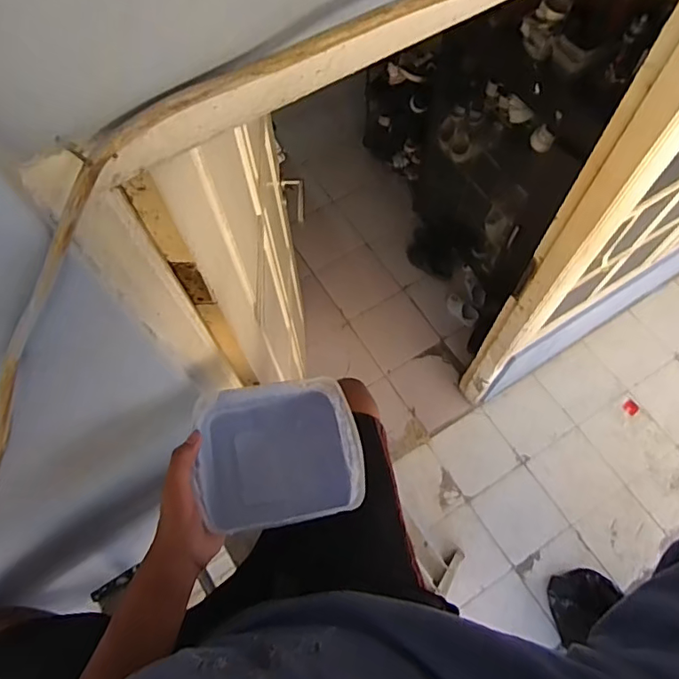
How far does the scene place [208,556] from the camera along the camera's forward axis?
52.1 centimetres

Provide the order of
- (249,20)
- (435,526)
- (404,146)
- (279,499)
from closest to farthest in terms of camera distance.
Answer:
(249,20) < (279,499) < (435,526) < (404,146)

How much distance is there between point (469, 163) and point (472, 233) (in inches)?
15.33

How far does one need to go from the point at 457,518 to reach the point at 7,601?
1670 millimetres

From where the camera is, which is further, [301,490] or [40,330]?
[301,490]

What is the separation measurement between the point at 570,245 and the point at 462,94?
1.17m

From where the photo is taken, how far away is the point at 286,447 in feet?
1.95

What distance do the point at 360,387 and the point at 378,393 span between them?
1.40m

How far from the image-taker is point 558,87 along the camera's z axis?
1.56m

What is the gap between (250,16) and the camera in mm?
295

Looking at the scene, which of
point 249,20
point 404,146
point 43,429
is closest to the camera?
point 249,20

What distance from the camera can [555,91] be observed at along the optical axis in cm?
158.3

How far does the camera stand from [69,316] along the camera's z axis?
15.26 inches

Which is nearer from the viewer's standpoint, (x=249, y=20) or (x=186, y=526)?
(x=249, y=20)

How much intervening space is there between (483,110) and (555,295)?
101.6cm

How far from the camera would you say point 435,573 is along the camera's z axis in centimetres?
159.3

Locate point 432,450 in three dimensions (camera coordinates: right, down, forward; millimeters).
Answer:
(404, 481, 2248)

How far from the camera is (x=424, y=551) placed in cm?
164.5

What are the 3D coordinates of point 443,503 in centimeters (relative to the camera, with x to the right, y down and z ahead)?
(43.2, 68.4, 215.4)

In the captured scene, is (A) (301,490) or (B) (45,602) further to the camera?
(B) (45,602)

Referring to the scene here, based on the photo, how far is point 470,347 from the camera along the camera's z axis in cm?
237.3

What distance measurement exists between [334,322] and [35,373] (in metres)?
2.07

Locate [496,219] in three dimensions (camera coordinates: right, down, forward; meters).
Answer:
(0.701, -0.538, 2.308)
